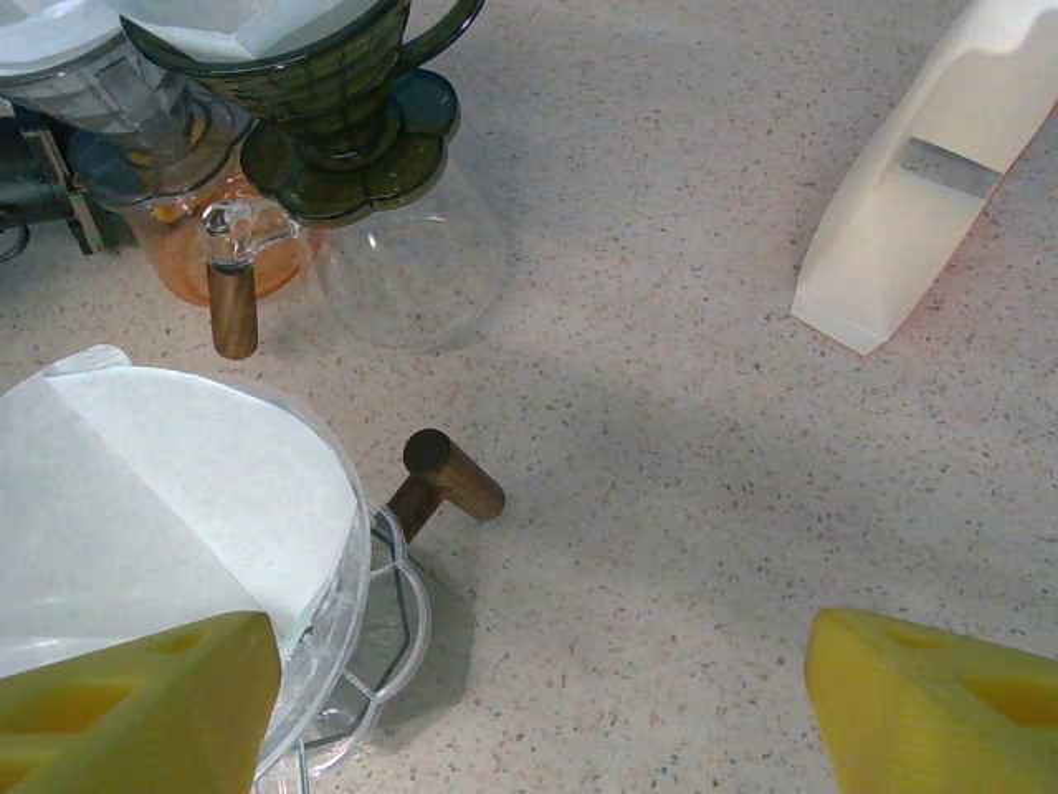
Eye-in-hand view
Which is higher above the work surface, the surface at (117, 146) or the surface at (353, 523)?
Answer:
The surface at (353, 523) is higher.
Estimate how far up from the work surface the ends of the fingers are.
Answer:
The drop is 21.4 cm.
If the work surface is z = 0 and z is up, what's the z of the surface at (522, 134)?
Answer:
It's 0.0 cm up.
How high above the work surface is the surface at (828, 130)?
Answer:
It's 0.0 cm up.
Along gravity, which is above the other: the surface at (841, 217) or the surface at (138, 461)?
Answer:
It's the surface at (138, 461).
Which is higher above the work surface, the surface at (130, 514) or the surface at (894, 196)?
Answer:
The surface at (130, 514) is higher.
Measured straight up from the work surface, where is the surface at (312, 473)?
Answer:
It's 17.6 cm up.
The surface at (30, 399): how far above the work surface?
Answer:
It's 18.6 cm up.
